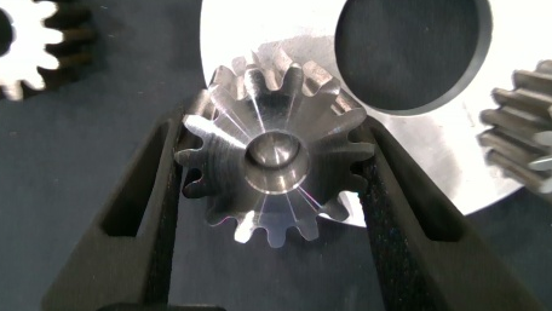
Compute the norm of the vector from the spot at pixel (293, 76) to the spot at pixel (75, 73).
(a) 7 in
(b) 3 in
b
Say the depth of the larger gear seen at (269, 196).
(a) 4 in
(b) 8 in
a
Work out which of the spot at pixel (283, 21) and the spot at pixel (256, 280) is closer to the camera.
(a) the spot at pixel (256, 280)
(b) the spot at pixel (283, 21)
b
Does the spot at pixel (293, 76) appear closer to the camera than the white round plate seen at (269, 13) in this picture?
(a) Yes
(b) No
a
